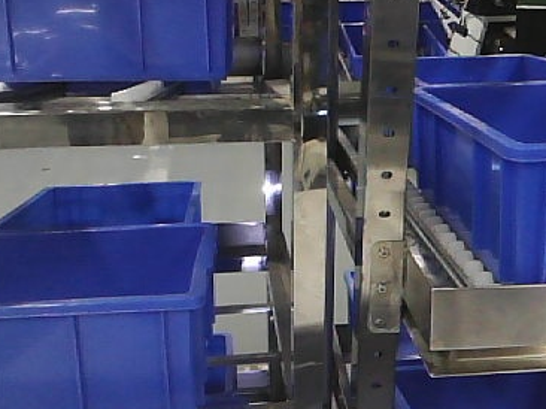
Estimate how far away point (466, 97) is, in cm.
115.1
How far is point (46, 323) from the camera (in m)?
0.842
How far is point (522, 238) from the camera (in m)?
0.758
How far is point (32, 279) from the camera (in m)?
1.168
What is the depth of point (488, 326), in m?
0.766
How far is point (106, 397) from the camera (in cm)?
87.5
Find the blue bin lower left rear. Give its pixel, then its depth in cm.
(103, 205), 156.5 cm
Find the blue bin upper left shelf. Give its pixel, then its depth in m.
(41, 24), 1.108 m
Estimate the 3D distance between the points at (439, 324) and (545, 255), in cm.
13.2
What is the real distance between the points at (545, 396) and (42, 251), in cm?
96.3
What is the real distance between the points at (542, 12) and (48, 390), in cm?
238.2
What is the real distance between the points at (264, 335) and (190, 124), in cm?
148.4
